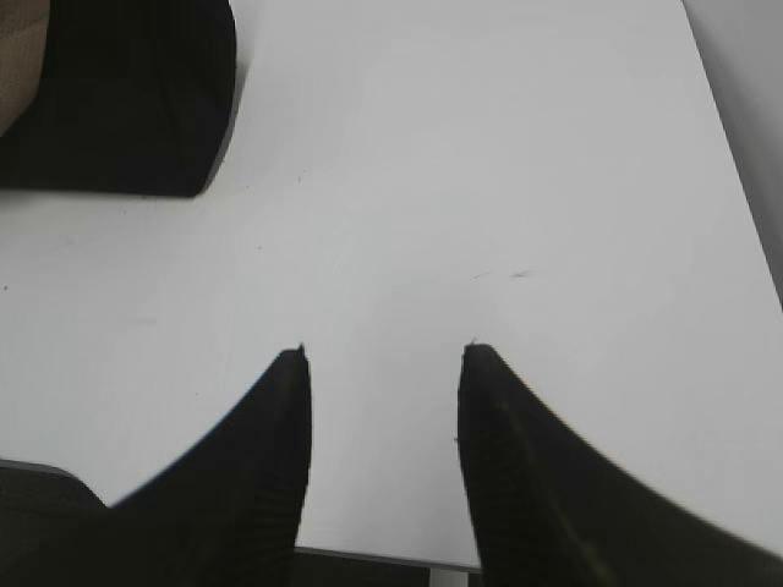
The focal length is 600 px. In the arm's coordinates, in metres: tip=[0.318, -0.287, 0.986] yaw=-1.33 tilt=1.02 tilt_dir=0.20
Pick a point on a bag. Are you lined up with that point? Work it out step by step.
Bag: pixel (124, 99)
Going straight down, the gripper lands at: (356, 558)
Offset right in the picture ≈ -0.139 m
Offset up in the picture ≈ 0.233 m
Picture right, in the arm's axes = (cos(yaw), sin(yaw)) = (cos(-1.33), sin(-1.33)) = (0.238, -0.971)
Picture up, in the arm's axes = (-sin(yaw), cos(yaw)) = (0.971, 0.238)
Move = offset right * picture right + offset up * picture up = -0.139 * (0.238, -0.971) + 0.233 * (0.971, 0.238) = (0.193, 0.190) m
New position = tip + move = (0.318, -0.287) + (0.193, 0.190) = (0.511, -0.097) m
Length of the move = sqrt(0.193^2 + 0.190^2) = 0.271 m
Lined up (within 0.02 m)? 0.271 >= 0.02, so no
